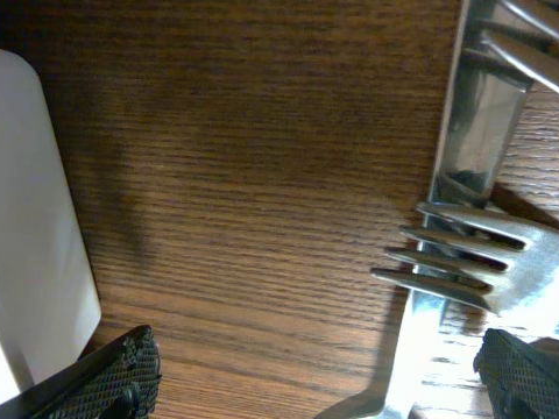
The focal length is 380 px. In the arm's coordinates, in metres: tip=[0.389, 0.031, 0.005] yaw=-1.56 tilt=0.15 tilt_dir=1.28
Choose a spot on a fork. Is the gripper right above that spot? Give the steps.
Fork: at (545, 281)
Spot straight below the gripper: (325, 311)
Gap right in the picture ≈ 0.053 m
Gap up in the picture ≈ 0.018 m
Picture right, in the arm's axes = (cos(yaw), sin(yaw)) = (cos(-1.56), sin(-1.56)) = (0.011, -1.000)
Picture up, in the arm's axes = (-sin(yaw), cos(yaw)) = (1.000, 0.011)
Move = gap right × picture right + gap up × picture up = 0.053 × (0.011, -1.000) + 0.018 × (1.000, 0.011) = (0.019, -0.053) m
Target = tip + move = (0.389, 0.031) + (0.019, -0.053) = (0.408, -0.022) m
Length of the move = √(0.019² + (-0.053)²) = 0.056 m
Lined up (within 0.02 m)? 0.056 ≥ 0.02, so no
